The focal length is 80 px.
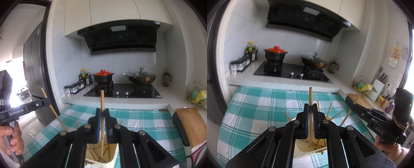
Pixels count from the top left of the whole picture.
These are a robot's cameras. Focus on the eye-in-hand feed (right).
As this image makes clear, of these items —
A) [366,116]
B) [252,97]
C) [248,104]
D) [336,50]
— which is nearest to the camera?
[366,116]

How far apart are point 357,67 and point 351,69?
92mm

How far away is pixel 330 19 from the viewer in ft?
2.03

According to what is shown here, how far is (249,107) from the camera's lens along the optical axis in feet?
1.10

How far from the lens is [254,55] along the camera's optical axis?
2.365 feet

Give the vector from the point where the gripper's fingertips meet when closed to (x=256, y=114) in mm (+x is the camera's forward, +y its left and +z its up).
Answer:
(191, 273, -112)

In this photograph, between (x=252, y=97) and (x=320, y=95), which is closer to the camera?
(x=252, y=97)

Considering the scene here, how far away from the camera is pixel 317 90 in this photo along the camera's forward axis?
0.67m

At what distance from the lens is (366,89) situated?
2.386ft

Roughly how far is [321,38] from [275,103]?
3.078ft

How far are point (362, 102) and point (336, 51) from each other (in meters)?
0.89

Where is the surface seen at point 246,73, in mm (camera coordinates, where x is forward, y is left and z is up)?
(500, 516, 96)

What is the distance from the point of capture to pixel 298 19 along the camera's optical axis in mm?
648

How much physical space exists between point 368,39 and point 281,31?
1.07m

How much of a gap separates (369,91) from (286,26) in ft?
4.04

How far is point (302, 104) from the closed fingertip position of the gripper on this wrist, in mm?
385

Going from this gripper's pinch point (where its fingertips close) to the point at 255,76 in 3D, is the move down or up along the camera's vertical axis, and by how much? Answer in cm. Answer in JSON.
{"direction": "up", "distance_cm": 10.9}

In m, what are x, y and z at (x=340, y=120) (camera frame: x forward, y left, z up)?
(0.451, -0.196, -0.226)

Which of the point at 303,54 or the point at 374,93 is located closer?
the point at 374,93

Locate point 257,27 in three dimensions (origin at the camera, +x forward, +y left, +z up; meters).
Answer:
(0.640, 0.655, 0.726)

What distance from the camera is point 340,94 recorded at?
727 millimetres

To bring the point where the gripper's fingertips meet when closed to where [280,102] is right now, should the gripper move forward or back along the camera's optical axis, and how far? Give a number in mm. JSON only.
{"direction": "forward", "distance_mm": 324}

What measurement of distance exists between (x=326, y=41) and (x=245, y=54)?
1.08 metres

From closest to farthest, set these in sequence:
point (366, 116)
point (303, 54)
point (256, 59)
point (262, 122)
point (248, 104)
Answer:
point (366, 116)
point (262, 122)
point (248, 104)
point (256, 59)
point (303, 54)

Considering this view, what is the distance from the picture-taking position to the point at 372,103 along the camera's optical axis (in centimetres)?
66.9

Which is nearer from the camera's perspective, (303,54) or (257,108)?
(257,108)

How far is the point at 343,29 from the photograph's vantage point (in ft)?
2.99
